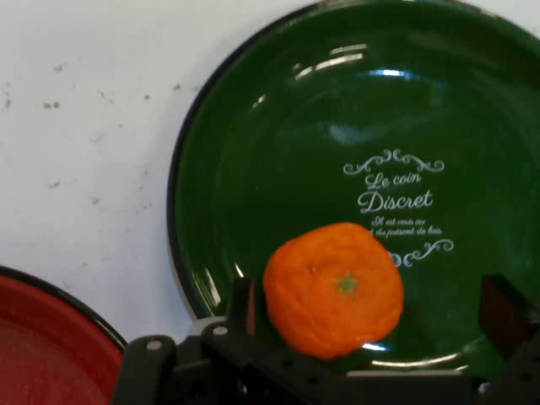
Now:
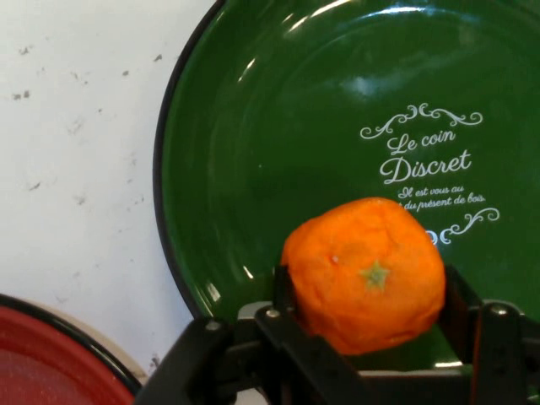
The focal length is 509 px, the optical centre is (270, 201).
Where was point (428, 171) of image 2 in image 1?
[397, 205]
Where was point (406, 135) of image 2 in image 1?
[381, 173]
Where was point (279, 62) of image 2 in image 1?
[281, 102]
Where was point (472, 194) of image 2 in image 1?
[432, 227]
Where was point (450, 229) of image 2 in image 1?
[412, 254]
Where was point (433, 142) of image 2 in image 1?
[402, 181]
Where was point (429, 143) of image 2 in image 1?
[400, 182]
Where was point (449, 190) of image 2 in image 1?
[413, 222]
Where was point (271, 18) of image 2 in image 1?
[278, 67]
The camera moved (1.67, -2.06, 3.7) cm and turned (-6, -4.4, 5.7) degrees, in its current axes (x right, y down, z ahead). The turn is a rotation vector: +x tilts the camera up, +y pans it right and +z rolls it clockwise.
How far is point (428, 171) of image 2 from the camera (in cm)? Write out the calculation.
Match in image 1: (397, 205)
Lens distortion: small
With the camera's turn undone = (397, 205) rotated by (6, 4.4, -5.7) degrees = (437, 136)
Shift in y = 136 − 171 = -35 px
Pixels from centre = 136 − 201 = -65 px
Depth = (focal length × move down − pixels from centre × move ahead) ÷ shift = (509 × (-2.06) − (-65) × 3.7) ÷ (-35) = (-1048.54 − (-240.5)) ÷ (-35) = -808.04 ÷ (-35) = 23.1 cm
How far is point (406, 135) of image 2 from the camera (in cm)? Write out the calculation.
Match in image 1: (381, 173)
Lens distortion: small
With the camera's turn undone = (381, 173) rotated by (6, 4.4, -5.7) degrees = (418, 105)
Shift in y = 105 − 135 = -30 px
Pixels from centre = 105 − 201 = -96 px
Depth = (focal length × move down − pixels from centre × move ahead) ÷ shift = (509 × (-2.06) − (-96) × 3.7) ÷ (-30) = (-1048.54 − (-355.2)) ÷ (-30) = -693.34 ÷ (-30) = 23.1 cm
